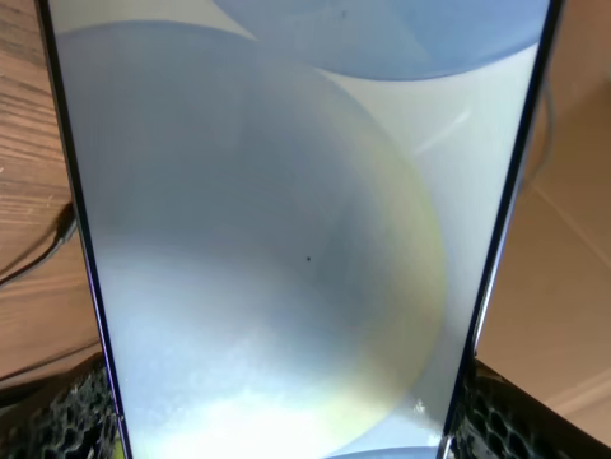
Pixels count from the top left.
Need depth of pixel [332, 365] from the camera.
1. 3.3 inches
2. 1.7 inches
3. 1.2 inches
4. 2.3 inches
1
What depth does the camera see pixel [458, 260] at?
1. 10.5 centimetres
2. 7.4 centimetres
2
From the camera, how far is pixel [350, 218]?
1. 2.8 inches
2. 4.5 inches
1
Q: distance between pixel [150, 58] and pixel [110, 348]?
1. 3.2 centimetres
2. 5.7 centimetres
2
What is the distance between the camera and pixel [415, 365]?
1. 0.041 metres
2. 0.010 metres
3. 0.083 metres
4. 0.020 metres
3
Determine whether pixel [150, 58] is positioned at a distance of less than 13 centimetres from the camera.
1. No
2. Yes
2
